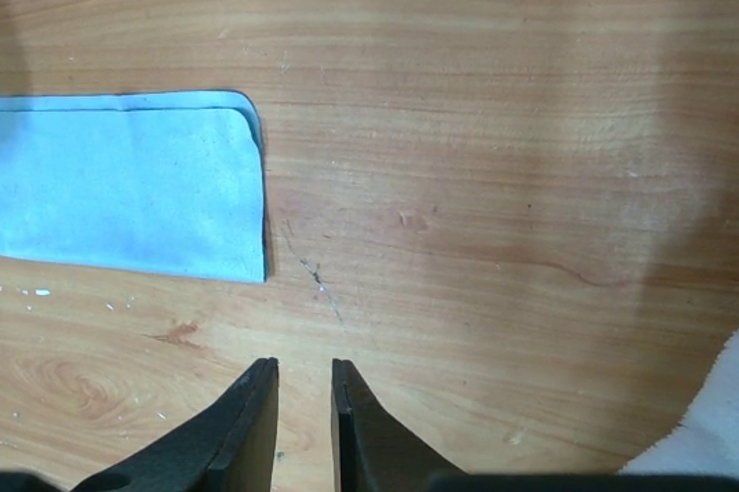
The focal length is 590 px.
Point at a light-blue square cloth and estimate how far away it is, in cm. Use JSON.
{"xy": [119, 174], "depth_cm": 23.3}
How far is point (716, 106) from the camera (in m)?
0.158
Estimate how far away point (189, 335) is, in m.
0.248
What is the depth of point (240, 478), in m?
0.092
